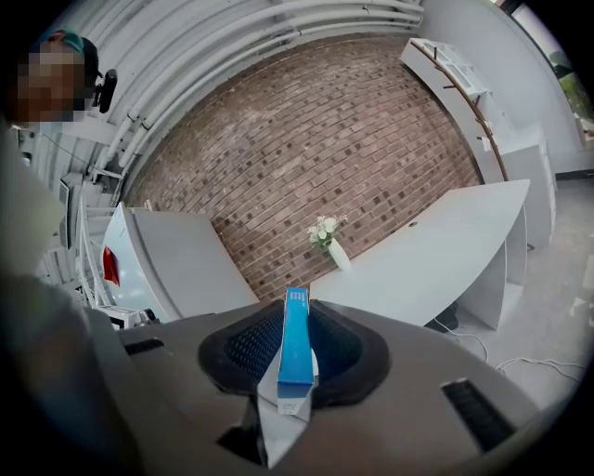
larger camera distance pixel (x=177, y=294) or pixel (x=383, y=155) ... Pixel (x=383, y=155).
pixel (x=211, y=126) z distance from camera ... 84.2 cm.
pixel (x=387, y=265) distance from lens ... 56.3 cm.
